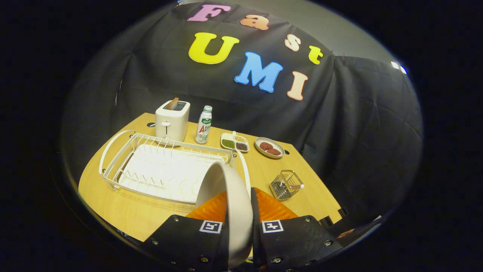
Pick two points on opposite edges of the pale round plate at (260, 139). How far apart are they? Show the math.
Actual span ≈ 20.8 cm
Edges: (254, 140), (283, 155)
Span in pixels = √((283 - 254)² + (155 - 140)²) = 33 px
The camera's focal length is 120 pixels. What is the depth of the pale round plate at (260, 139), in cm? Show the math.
Distance = focal length × actual span / span in pixels = 120 × 20.8 / 33 = 75.6 cm
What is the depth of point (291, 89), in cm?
91.5
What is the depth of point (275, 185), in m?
0.423
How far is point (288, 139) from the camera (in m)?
1.139
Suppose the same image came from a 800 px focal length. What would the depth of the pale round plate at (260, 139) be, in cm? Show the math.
Distance = focal length × actual span / span in pixels = 800 × 20.8 / 33 = 504.2 cm
